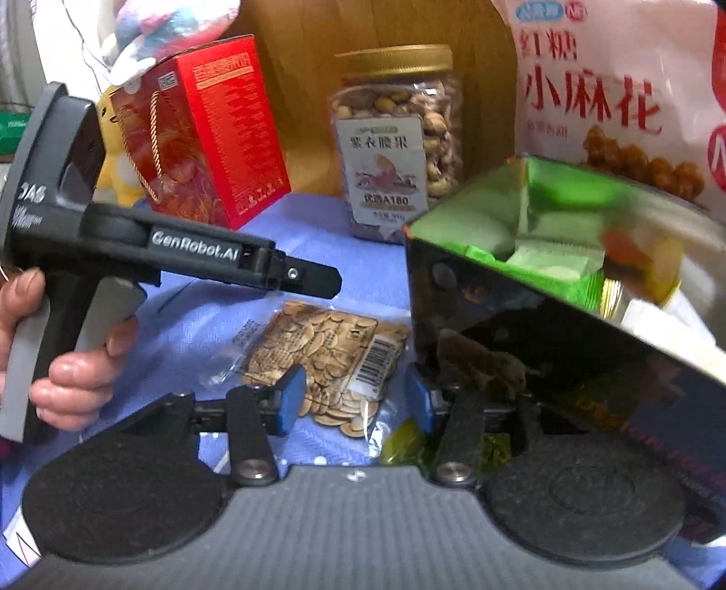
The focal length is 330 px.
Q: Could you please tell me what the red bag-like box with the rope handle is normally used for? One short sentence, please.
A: It is normally used for holding and carrying goods or gifts.
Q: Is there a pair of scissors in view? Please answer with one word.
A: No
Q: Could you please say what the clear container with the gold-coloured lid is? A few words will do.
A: A jar of nuts
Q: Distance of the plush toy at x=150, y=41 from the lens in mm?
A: Somewhere near 201 mm.
